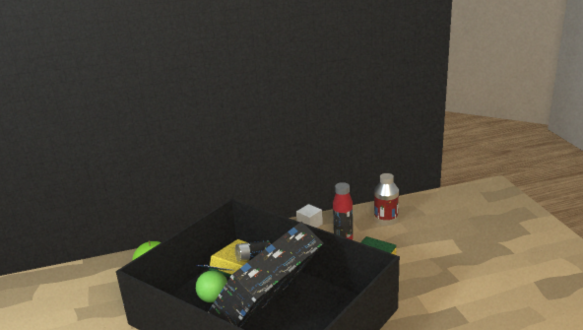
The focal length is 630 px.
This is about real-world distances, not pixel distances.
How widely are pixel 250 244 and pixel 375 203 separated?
0.37 meters

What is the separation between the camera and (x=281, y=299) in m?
1.20

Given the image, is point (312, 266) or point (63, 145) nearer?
point (312, 266)

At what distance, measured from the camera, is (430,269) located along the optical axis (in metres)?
1.26

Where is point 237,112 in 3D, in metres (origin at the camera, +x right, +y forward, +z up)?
(-0.142, 1.695, 0.139)

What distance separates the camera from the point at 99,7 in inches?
58.86

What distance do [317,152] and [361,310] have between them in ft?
2.73

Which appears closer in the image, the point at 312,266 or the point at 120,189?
the point at 312,266

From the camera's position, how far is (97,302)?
1.24 meters

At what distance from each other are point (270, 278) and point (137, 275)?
270mm

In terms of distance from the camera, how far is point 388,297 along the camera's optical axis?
43.56 inches

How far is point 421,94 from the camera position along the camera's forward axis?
1825 millimetres

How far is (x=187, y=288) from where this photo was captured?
4.113ft

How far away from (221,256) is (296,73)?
0.68 m

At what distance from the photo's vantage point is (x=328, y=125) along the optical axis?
1.78 m

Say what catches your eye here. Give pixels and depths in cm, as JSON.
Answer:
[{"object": "box", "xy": [265, 276], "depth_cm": 103.8}, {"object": "ball", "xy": [210, 286], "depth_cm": 109.7}, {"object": "bottle", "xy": [343, 211], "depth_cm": 132.7}]

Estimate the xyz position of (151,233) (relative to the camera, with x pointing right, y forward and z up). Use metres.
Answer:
(-0.389, 1.777, -0.192)
